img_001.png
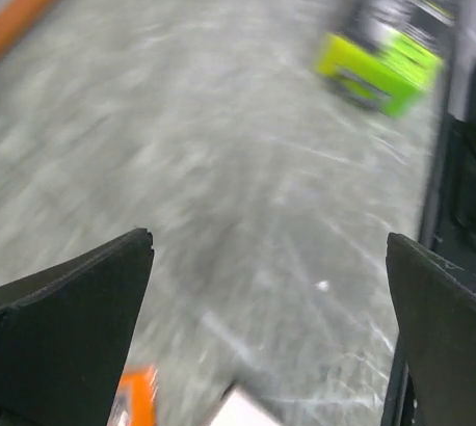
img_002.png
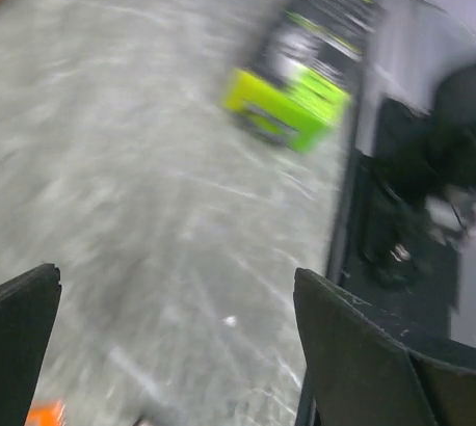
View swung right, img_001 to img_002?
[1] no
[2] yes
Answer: 2
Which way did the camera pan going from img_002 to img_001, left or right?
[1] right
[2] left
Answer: 2
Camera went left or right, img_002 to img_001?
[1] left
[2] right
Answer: 1
